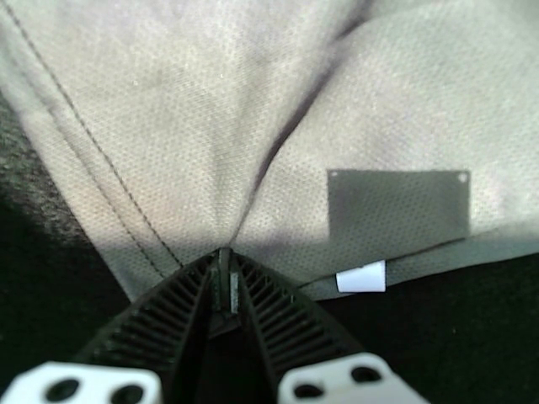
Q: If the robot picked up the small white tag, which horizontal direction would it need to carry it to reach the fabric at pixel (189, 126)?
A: Left
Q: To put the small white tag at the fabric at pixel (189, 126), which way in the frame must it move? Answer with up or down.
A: Up
